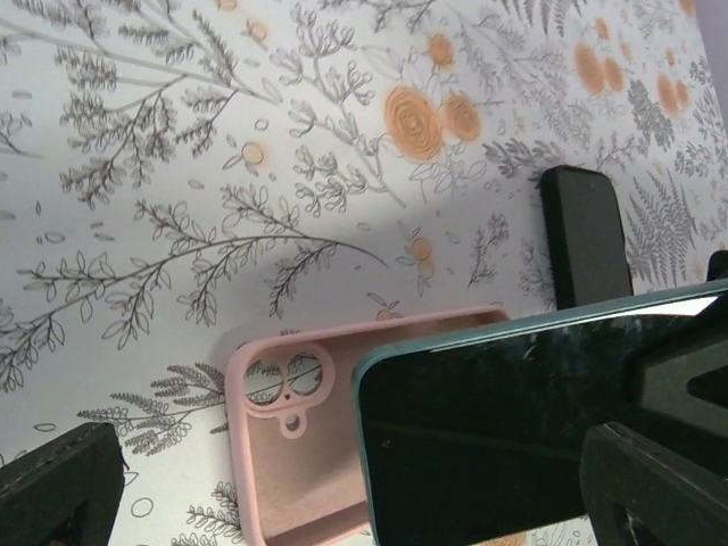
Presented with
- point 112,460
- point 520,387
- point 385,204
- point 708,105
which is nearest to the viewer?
point 112,460

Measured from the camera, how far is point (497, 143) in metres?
0.294

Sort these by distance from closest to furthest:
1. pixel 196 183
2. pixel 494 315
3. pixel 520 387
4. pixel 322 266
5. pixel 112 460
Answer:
pixel 112 460 < pixel 520 387 < pixel 196 183 < pixel 322 266 < pixel 494 315

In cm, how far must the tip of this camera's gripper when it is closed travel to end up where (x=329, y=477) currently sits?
10.4

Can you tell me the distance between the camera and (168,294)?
163 mm

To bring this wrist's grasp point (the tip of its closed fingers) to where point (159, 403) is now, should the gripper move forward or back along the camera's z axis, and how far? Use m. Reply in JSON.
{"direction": "forward", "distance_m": 0.061}

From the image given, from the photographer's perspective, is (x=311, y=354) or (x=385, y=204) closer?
(x=311, y=354)

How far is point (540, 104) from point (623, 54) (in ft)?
0.536

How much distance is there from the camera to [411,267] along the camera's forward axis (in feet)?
0.769

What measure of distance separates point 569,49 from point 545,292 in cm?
19.6

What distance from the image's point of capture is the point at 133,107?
166 millimetres

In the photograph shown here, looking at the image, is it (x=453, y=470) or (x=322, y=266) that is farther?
(x=322, y=266)

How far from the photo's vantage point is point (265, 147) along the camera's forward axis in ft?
0.643

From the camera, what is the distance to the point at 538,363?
152 millimetres

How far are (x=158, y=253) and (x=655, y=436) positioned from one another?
178 mm

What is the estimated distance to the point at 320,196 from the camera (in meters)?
0.209

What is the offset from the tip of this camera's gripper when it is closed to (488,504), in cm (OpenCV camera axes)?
(4.2, 4.0, 6.3)

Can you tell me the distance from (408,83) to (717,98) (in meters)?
0.539

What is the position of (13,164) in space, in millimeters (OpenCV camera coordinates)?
(-105, -32, 141)

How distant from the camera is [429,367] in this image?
0.471 feet

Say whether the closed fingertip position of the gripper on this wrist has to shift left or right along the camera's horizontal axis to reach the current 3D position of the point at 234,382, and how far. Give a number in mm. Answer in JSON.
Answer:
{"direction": "left", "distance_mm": 43}

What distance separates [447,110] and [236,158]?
0.437 feet

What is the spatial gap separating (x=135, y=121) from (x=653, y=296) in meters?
0.180

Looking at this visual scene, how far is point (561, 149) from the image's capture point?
0.338 metres

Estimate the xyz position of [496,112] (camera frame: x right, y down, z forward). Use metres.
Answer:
(0.079, -0.097, 0.299)

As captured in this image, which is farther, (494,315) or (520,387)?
(494,315)

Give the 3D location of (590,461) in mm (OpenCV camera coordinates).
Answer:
(42, 35, 93)
